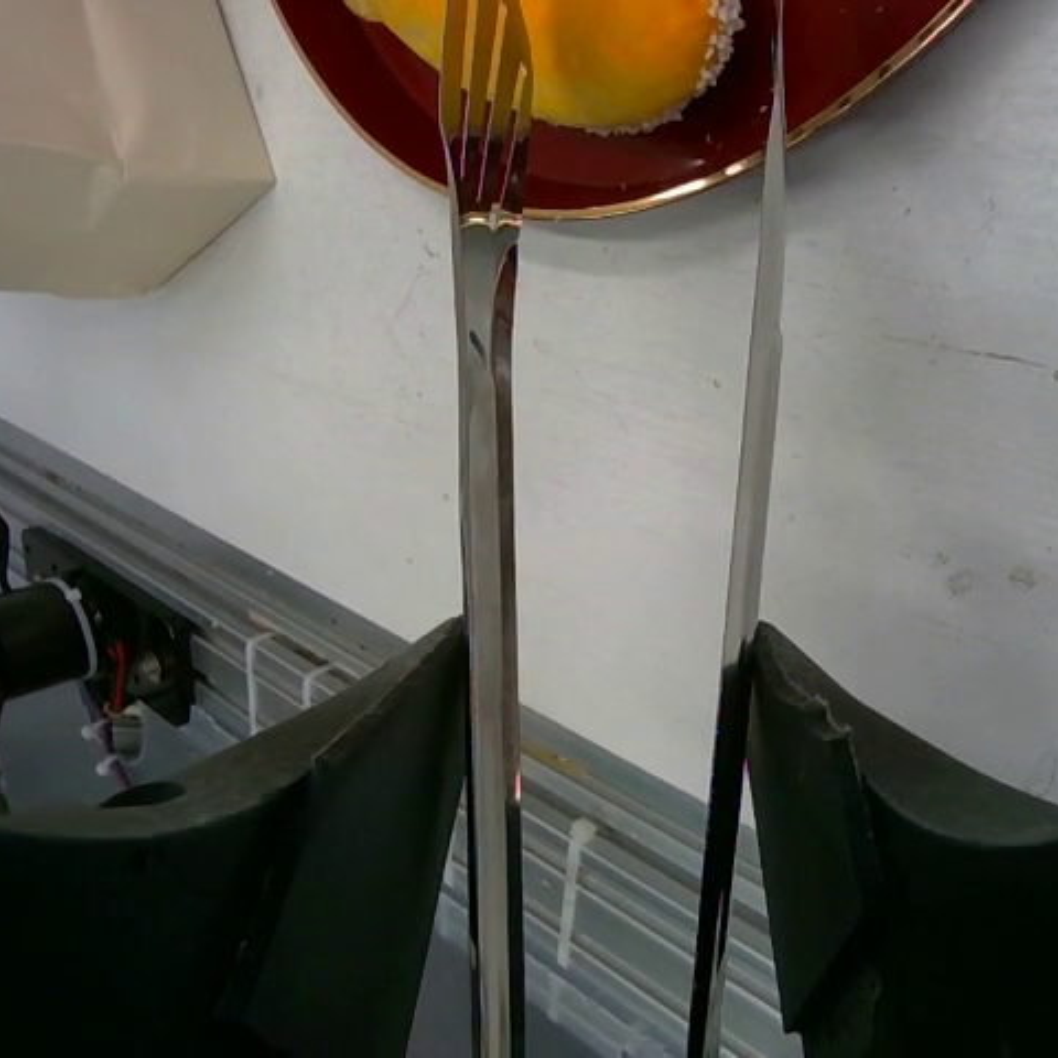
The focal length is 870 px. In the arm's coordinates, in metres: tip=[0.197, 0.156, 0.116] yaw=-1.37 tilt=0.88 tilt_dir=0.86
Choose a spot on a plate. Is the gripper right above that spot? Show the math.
Plate: at (845, 45)
Going straight down, the gripper lands at: (855, 534)
Error right in the picture: about -0.006 m
Error up in the picture: about 0.117 m
Picture right, in the arm's axes = (cos(yaw), sin(yaw)) = (cos(-1.37), sin(-1.37)) = (0.199, -0.980)
Picture up, in the arm's axes = (-sin(yaw), cos(yaw)) = (0.980, 0.199)
Move = error right * picture right + error up * picture up = -0.006 * (0.199, -0.980) + 0.117 * (0.980, 0.199) = (0.113, 0.029) m
New position = tip + move = (0.197, 0.156) + (0.113, 0.029) = (0.310, 0.185) m
Length of the move = sqrt(0.113^2 + 0.029^2) = 0.117 m
Lined up (within 0.02 m)? 0.117 >= 0.02, so no
